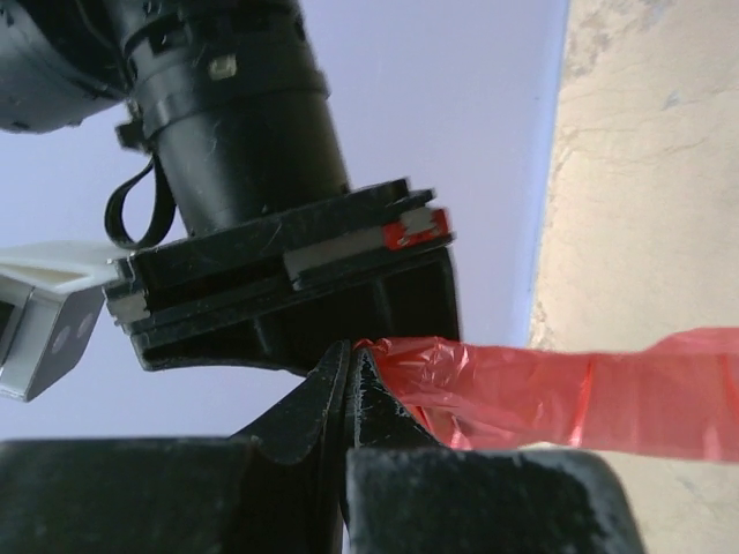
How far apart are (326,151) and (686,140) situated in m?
0.396

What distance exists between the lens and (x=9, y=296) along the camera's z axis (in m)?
0.127

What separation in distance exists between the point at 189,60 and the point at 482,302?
531mm

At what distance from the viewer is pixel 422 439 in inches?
3.02

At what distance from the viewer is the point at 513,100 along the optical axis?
0.619 metres

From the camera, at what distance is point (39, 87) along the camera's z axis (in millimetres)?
146

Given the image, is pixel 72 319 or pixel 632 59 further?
pixel 632 59

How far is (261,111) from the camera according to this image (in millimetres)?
123

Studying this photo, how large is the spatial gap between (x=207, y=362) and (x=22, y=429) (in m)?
0.490

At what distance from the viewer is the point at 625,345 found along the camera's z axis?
0.423 metres

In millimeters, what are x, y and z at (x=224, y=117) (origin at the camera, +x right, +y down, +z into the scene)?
(-41, -44, 121)

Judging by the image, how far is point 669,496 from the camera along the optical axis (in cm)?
35.6

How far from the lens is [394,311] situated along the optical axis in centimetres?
14.8

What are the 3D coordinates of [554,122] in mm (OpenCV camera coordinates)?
(236, -209, 593)

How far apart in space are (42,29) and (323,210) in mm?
101

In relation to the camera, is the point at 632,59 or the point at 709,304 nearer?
the point at 709,304

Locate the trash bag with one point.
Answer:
(554, 397)

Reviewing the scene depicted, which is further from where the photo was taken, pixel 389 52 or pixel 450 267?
pixel 389 52
